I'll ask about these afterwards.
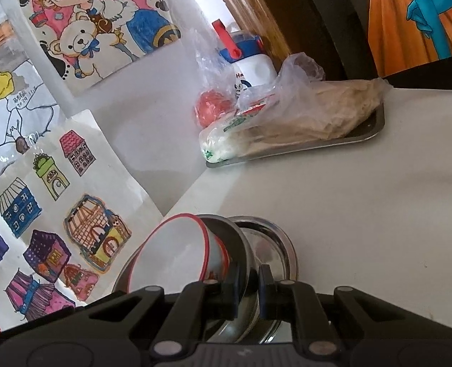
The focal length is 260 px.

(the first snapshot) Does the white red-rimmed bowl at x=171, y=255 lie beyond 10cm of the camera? yes
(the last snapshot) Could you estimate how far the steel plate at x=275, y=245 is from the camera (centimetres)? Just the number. 21.0
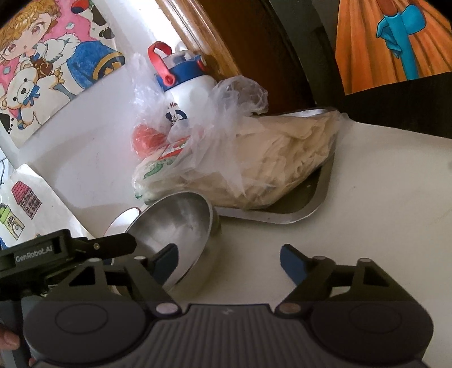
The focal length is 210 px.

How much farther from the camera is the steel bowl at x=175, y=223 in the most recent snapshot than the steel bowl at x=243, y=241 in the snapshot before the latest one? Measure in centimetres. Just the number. 4.7
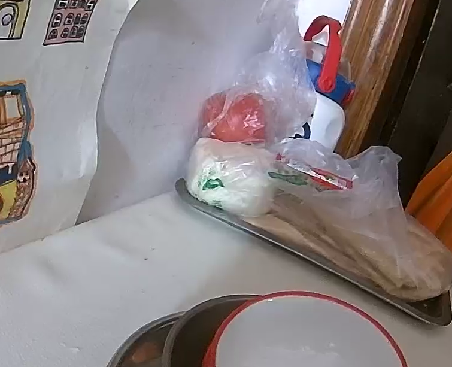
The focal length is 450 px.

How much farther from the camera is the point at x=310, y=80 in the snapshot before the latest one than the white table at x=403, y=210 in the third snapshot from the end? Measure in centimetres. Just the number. 27.4
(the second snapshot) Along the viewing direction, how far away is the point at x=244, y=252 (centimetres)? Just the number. 19.1
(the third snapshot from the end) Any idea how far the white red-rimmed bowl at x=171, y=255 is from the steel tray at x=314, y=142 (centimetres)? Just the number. 24.5
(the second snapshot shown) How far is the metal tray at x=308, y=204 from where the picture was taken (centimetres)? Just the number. 17.5
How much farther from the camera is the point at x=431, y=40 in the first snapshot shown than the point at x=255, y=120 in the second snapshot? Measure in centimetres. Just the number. 31.8
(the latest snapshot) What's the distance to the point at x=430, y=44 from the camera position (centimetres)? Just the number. 72.1
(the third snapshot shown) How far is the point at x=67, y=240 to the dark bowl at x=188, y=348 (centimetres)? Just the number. 18.6
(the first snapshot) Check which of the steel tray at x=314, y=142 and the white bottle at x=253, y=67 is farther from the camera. white bottle
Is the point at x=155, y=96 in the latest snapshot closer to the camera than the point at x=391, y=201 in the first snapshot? no
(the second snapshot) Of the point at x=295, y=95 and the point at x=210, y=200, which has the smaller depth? point at x=210, y=200
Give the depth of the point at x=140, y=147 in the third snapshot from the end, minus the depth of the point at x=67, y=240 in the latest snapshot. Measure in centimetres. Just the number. 9.4
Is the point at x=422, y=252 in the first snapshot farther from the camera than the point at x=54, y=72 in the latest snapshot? no
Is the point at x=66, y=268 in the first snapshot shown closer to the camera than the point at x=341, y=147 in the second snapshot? no
